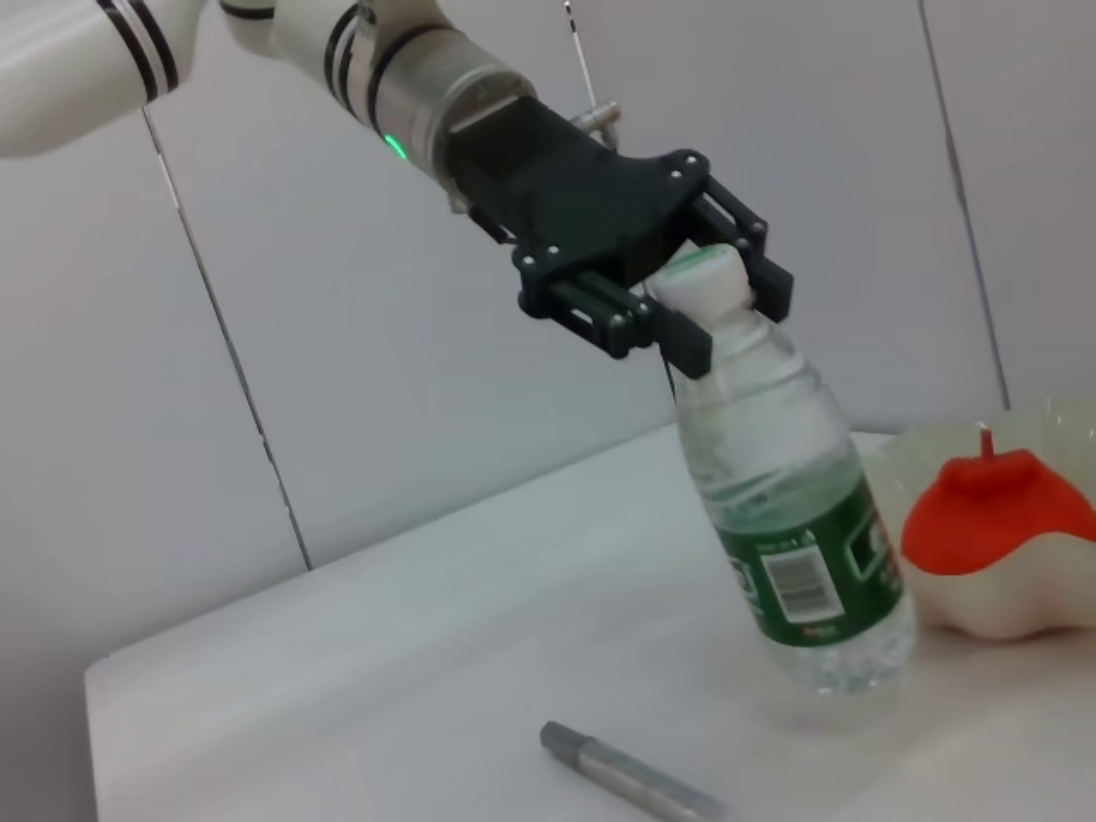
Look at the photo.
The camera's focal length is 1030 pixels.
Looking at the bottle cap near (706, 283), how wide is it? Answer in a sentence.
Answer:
The real-world width of the bottle cap near (706, 283) is close to 3.1 centimetres.
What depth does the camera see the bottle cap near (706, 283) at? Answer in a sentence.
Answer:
The bottle cap near (706, 283) lies at roughly 36.8 centimetres from the camera.
